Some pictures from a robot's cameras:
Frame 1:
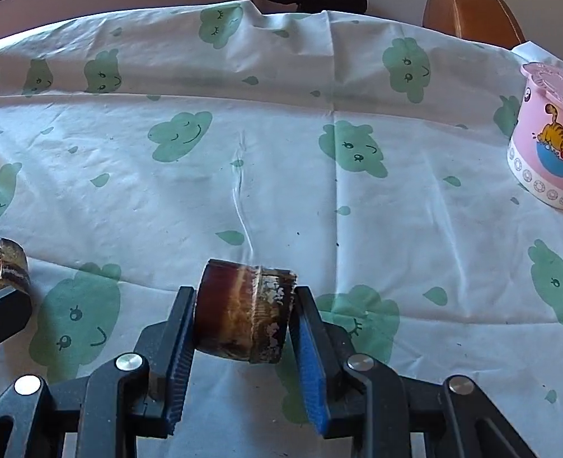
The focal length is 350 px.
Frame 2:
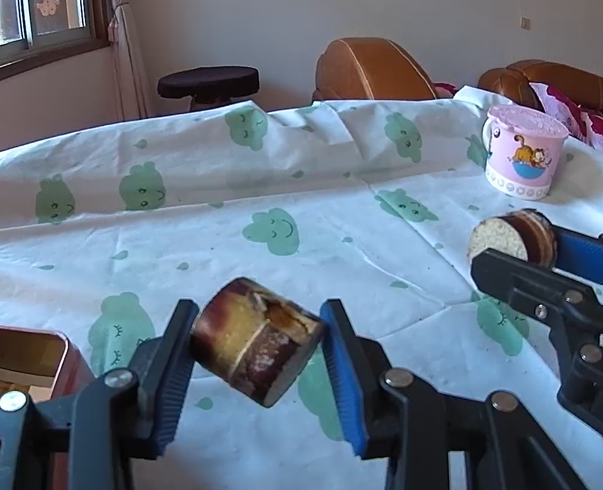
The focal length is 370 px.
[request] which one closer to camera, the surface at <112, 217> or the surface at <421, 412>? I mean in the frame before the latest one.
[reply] The surface at <421, 412>
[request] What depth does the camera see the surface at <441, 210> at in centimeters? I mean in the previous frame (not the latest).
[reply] 19.4 centimeters
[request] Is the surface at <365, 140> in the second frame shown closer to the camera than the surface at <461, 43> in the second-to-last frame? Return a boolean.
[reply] False
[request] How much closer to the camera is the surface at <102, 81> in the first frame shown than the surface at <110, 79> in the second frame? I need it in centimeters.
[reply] 154.4 centimeters
